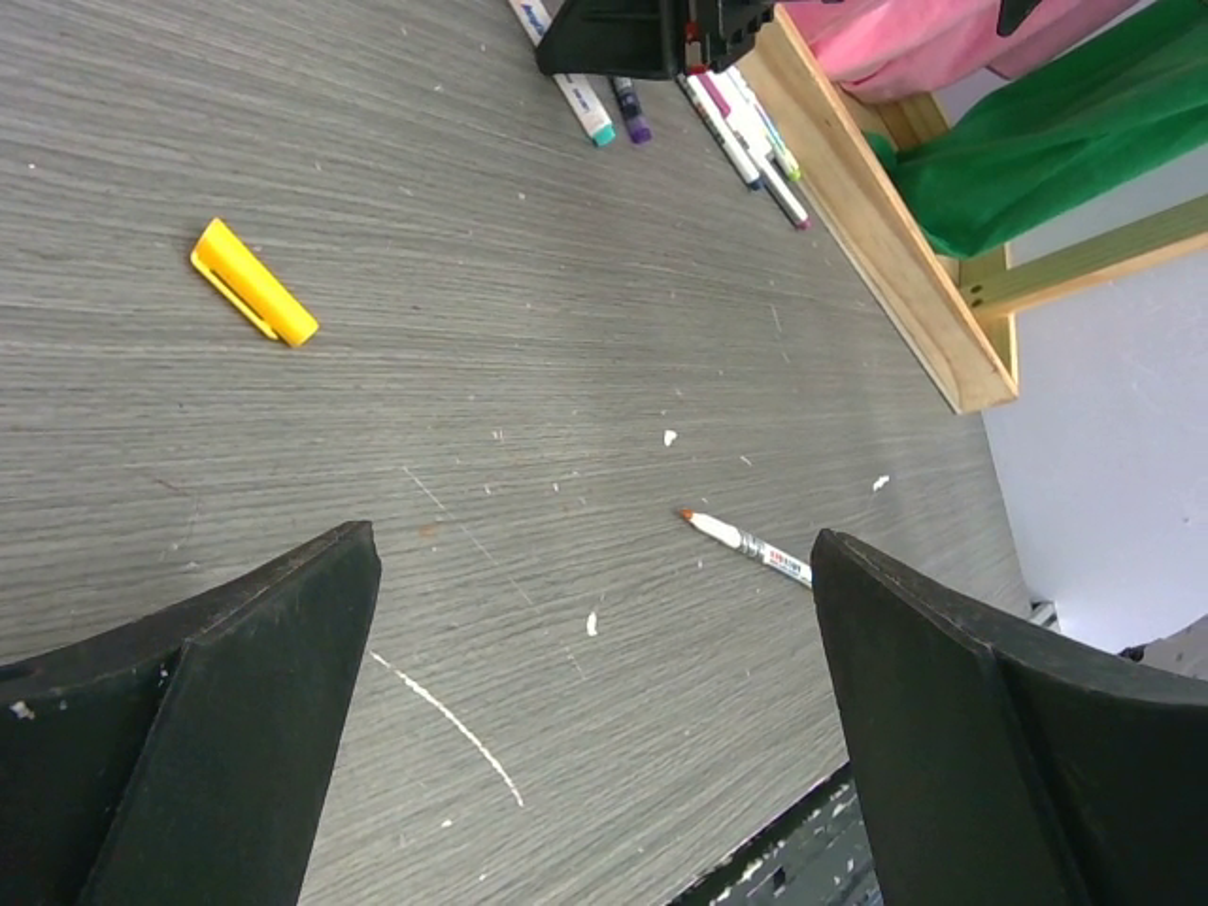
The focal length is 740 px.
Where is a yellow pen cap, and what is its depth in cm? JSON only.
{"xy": [219, 255], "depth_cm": 21.4}
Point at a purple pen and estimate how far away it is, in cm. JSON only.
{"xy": [631, 121], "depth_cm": 39.6}
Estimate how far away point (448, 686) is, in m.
0.25
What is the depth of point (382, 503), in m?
0.24
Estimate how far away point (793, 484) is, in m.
0.44
